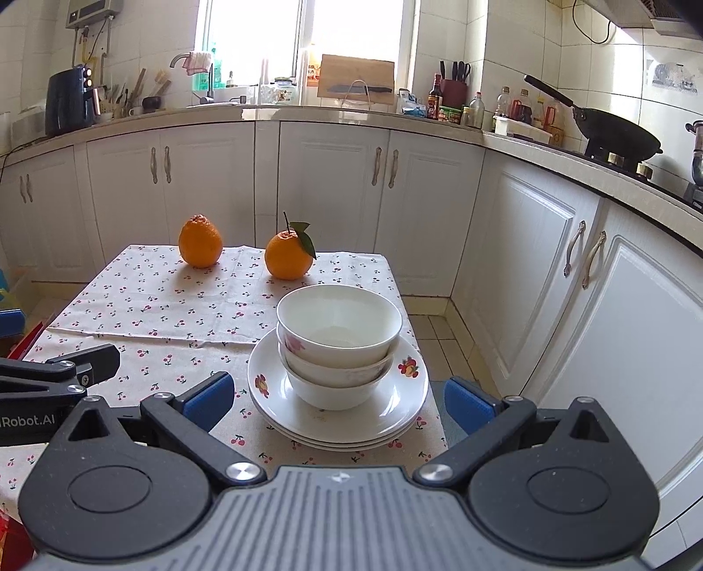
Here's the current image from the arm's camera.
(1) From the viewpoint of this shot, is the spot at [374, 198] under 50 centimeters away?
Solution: No.
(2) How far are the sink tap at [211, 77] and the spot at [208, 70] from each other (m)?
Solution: 0.044 meters.
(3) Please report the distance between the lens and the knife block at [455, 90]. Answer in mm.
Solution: 1241 millimeters.
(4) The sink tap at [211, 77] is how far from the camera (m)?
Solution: 1.155 meters.
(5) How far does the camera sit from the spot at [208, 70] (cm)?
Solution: 111.3 centimeters.
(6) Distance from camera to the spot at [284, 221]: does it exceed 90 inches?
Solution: No.
